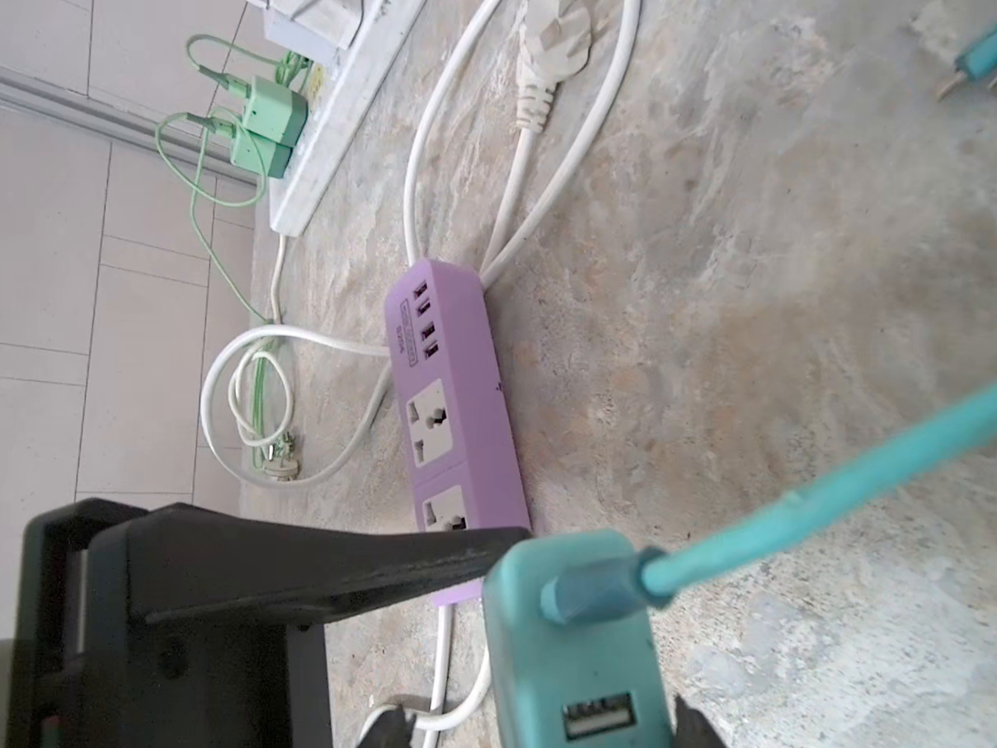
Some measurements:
**Plotting raw top-origin pixel (x, y) centers on a standard y-up chart, which point sits nearer the chart's top, the purple power strip or the white plug @ (552, 58)?**
The purple power strip

**If the photo is revealed on screen with a downward wipe, which of the purple power strip or the white plug @ (552, 58) shows up first?**
The white plug

**Using a camera frame where z increases straight out from the lens, is the z value of the purple power strip smaller than that of the teal plug @ (580, 690)?**
No

